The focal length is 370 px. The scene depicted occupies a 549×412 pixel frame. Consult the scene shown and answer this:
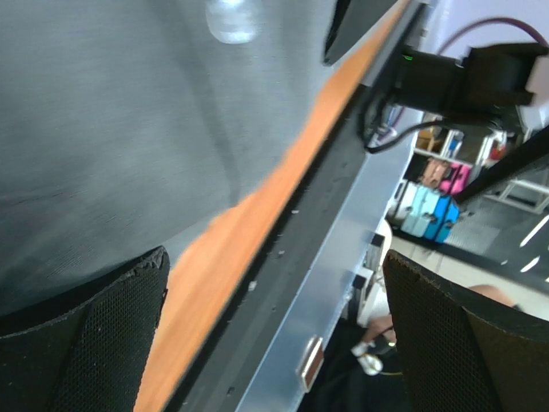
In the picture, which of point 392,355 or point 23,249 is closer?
point 23,249

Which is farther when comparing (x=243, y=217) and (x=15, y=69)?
(x=243, y=217)

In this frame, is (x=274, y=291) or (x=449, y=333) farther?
(x=274, y=291)

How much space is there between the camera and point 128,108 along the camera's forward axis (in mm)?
121

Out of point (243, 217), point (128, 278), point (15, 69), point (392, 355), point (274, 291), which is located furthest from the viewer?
point (392, 355)

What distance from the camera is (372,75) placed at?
0.37 m

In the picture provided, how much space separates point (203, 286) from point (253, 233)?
0.180 ft

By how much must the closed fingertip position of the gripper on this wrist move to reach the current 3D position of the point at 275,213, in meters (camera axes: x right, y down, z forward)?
(0.001, -0.015, 0.130)

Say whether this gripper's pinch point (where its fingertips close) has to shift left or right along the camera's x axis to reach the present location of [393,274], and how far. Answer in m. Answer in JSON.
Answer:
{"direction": "right", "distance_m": 0.043}

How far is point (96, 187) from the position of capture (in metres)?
0.12

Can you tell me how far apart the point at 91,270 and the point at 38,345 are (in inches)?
2.53

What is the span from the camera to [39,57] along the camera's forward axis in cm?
9.3

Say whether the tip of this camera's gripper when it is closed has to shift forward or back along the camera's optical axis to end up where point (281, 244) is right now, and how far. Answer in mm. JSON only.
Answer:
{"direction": "forward", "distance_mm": 162}

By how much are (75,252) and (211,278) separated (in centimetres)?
11.1

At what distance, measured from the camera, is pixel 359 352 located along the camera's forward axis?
867mm

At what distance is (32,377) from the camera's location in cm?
6.7

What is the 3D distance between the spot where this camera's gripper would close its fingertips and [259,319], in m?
0.19

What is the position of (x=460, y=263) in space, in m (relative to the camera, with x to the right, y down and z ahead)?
(1.967, 0.610, 3.908)

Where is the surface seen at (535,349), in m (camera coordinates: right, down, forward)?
(0.043, 0.024, 0.060)

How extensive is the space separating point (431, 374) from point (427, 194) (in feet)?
14.36

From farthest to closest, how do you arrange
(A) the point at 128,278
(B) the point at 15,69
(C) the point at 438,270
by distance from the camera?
(C) the point at 438,270 → (A) the point at 128,278 → (B) the point at 15,69

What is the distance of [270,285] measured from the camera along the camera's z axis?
0.32m

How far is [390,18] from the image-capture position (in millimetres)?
366

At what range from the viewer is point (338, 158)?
1.208 feet

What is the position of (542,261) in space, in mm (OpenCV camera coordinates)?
(2739, 564, 3746)

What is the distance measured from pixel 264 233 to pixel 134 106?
6.49 inches

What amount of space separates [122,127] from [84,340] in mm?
68
